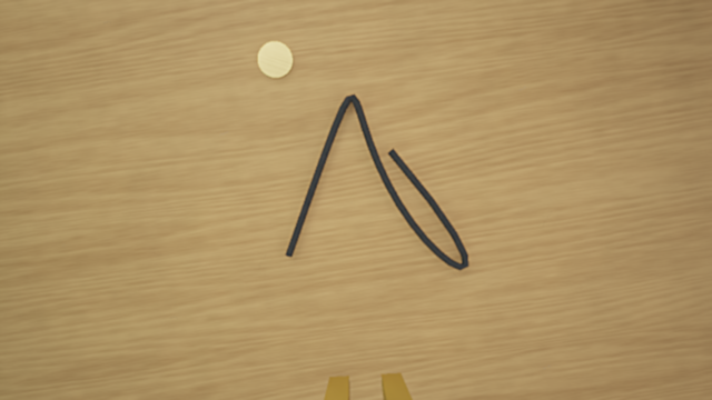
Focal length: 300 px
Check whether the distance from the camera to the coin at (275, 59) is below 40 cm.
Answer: yep
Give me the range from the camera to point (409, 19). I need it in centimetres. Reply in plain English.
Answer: Its depth is about 19.9 cm.
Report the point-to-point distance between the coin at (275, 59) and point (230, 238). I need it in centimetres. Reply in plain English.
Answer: Estimated: 12.5 cm.
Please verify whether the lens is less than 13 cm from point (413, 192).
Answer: nope
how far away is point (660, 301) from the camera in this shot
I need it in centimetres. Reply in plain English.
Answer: 22.2 cm.
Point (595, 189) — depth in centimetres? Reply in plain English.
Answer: I'd say 21.2 cm.
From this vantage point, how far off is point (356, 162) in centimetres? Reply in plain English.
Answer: Looks like 20.8 cm.
